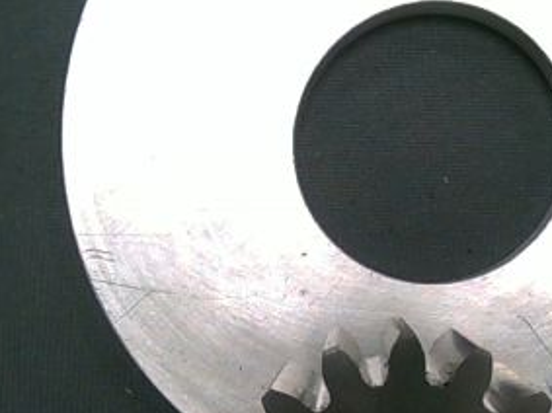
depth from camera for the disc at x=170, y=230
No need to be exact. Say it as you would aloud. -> six inches
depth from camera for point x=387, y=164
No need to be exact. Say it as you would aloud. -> six inches
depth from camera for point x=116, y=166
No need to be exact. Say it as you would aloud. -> six inches
